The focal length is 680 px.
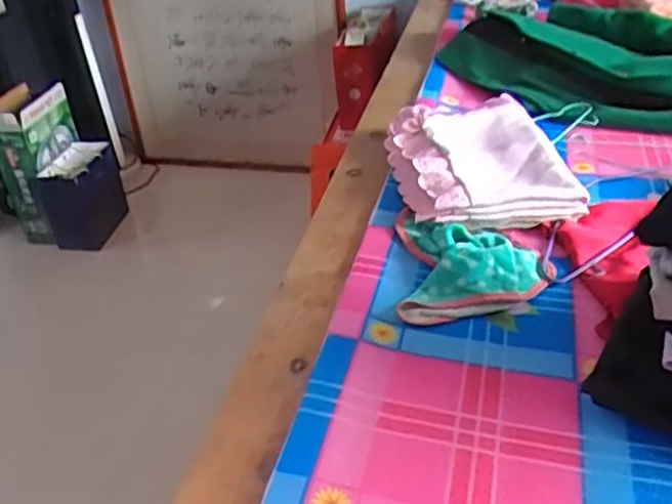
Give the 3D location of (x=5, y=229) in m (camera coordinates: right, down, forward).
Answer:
(-1.132, -0.075, 2.337)

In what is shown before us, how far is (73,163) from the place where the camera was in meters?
2.124

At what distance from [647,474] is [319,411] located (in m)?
0.323

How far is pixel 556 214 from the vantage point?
3.180 feet

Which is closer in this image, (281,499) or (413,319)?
(281,499)

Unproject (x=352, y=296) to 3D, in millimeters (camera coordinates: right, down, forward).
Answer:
(22, 58, 889)

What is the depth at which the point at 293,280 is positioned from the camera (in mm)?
948

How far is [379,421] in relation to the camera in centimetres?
69.9

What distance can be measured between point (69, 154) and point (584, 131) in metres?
1.596

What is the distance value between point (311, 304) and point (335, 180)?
0.327m

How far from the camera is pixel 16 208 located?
2.251 metres

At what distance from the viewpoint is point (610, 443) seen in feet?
2.223

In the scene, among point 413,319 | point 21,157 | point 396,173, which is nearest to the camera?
point 413,319

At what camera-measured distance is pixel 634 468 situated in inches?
25.75

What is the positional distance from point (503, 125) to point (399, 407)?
573mm

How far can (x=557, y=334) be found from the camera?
0.806 metres

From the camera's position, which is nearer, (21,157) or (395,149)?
(395,149)

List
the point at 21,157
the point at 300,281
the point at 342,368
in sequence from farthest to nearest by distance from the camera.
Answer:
the point at 21,157
the point at 300,281
the point at 342,368

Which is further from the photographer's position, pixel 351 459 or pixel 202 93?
pixel 202 93

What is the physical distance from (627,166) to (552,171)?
0.190 meters

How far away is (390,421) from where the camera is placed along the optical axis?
70.1 cm

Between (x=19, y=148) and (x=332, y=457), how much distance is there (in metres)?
1.780

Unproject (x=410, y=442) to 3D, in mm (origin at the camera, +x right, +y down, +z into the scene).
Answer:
(75, 191, 685)
